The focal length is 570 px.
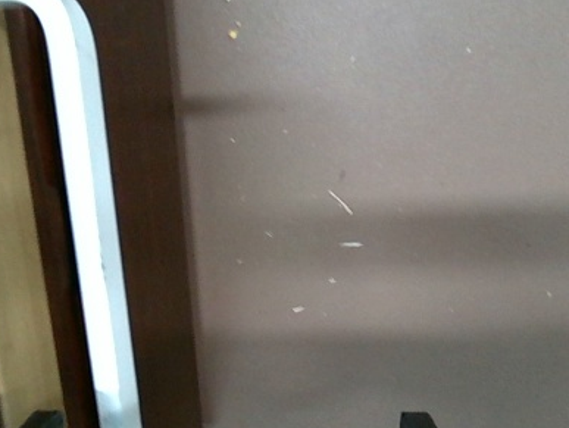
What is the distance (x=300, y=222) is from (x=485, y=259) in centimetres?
9.8

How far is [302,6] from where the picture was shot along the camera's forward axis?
0.936 ft

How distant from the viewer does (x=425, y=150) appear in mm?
291

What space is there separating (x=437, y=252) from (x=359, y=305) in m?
0.051

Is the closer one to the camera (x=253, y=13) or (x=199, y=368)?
(x=253, y=13)

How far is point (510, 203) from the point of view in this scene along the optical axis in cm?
28.9

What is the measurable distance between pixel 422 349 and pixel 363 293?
0.044m

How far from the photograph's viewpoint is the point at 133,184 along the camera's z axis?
23.7 centimetres

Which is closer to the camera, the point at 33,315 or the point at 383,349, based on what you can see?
the point at 33,315

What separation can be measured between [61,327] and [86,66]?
85 mm

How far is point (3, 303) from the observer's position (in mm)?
157

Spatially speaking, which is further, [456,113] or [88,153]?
[456,113]

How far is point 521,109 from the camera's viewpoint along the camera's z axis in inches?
10.96

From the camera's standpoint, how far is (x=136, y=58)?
0.808 feet

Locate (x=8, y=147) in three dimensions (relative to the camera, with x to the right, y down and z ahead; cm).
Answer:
(-8.0, -1.9, 16.2)

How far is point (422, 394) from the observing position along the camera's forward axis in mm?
319

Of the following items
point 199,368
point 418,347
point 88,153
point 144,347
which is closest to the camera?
point 88,153

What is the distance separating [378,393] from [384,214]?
0.340ft

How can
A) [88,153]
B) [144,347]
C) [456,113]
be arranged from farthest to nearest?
[456,113]
[144,347]
[88,153]

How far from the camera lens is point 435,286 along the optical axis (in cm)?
30.5

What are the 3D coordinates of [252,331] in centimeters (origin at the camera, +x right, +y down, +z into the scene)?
(-1.9, 6.8, 32.8)

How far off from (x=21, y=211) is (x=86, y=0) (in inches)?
3.33

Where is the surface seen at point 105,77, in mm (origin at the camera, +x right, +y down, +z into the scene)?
(-68, -52, 214)
